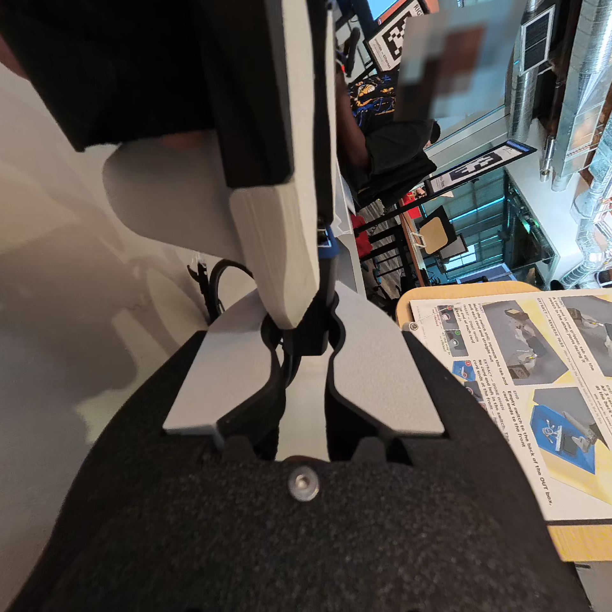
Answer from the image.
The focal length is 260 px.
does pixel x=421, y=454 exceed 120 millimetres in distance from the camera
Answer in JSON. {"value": false}
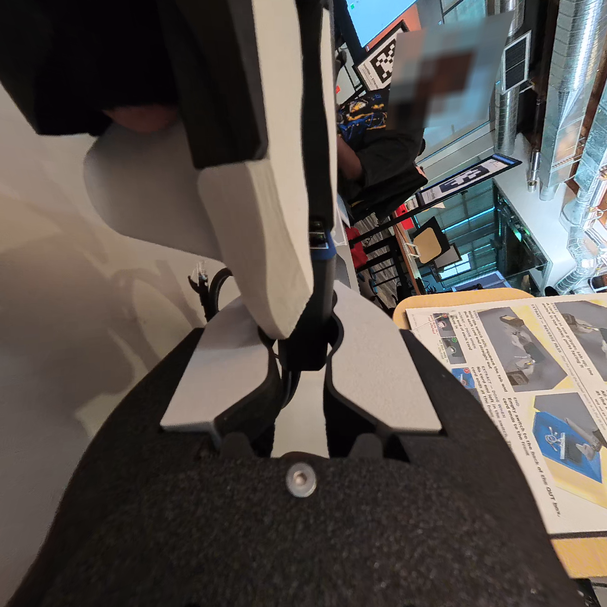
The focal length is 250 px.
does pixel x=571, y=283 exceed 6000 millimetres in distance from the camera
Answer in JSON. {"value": false}
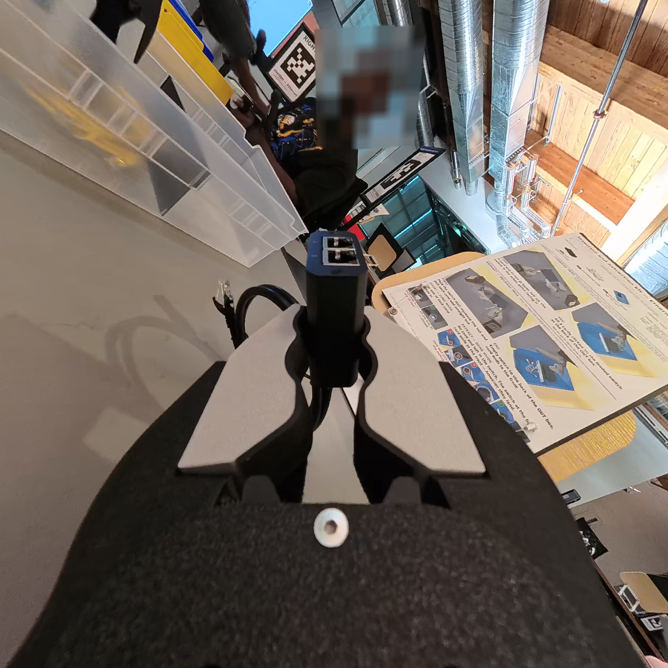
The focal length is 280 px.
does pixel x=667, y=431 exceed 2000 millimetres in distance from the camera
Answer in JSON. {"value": true}
